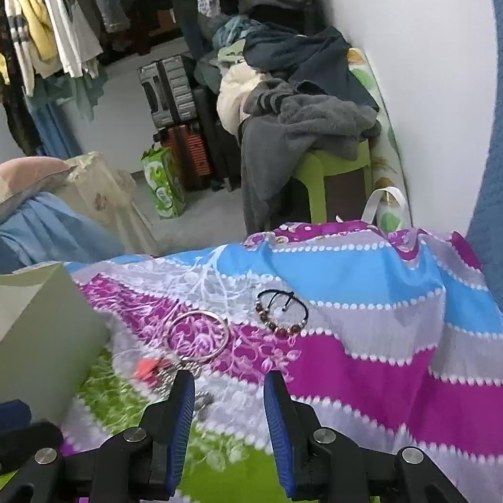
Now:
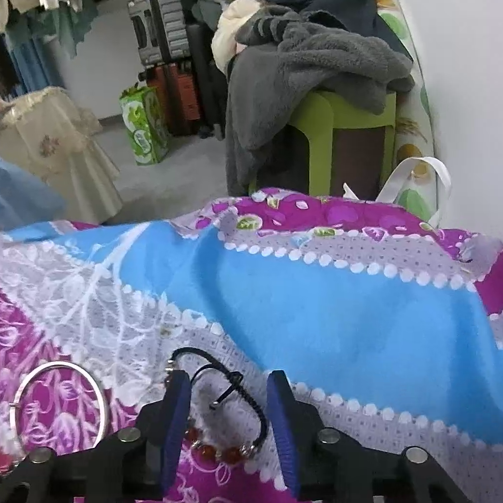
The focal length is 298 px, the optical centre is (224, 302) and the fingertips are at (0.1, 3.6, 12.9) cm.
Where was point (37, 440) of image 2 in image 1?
[186, 349]
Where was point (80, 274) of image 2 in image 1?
[193, 271]
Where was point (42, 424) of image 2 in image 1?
[187, 341]
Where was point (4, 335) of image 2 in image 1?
[140, 310]
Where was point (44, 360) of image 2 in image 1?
[181, 313]
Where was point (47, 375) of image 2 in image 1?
[185, 319]
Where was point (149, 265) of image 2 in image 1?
[235, 263]
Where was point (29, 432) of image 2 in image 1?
[178, 347]
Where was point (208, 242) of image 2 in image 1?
[266, 248]
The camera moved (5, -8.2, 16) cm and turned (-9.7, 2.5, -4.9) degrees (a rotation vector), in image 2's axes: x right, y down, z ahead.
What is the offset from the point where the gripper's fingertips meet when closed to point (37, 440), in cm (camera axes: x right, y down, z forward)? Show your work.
Same point in image 1: (186, 349)
Lens distortion: too large to triangulate
Depth by eye: about 12.6 cm
Right of the camera: about -10.2 cm
Down from the camera: about 7.5 cm
From the fingertips = (right, down, depth) - fingertips = (-10.2, 7.5, 12.6) - (0.1, 3.6, 12.9) = (-10.3, 3.9, -0.3) cm
Between the fingers? no
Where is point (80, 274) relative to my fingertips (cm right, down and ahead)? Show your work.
Same point in image 1: (193, 271)
Lens distortion: too large to triangulate
Depth by eye: about 18.4 cm
Right of the camera: about -9.7 cm
Down from the camera: about -1.9 cm
From the fingertips = (right, down, depth) - fingertips = (-9.7, -1.9, 18.4) - (0.1, 3.6, 12.9) = (-9.8, -5.5, 5.5) cm
Between the fingers? no
